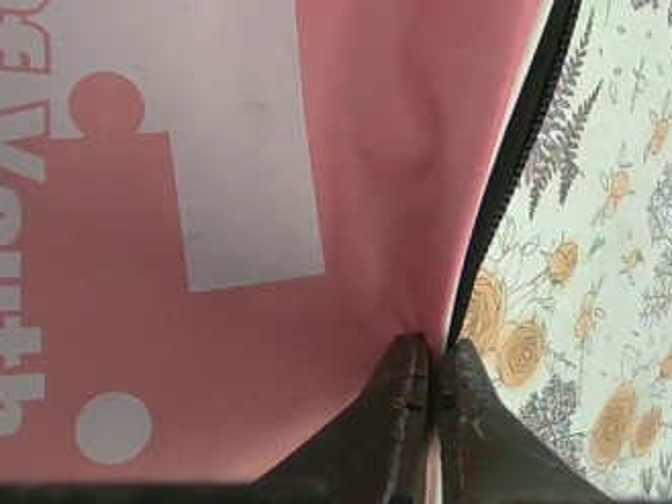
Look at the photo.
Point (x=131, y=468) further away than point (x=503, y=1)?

Yes.

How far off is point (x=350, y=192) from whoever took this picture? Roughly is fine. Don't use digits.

One hundred sixty-seven millimetres.

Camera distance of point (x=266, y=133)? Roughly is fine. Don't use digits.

One hundred sixty-three millimetres.

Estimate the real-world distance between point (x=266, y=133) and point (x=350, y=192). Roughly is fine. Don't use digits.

Twenty-one millimetres.

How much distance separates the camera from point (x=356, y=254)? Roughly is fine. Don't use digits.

One hundred sixty-seven millimetres.

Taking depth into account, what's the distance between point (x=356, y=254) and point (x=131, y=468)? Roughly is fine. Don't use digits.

Sixty-one millimetres.

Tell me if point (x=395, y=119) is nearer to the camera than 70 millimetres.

No.

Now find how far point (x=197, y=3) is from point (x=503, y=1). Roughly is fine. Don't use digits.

Fifty-six millimetres.

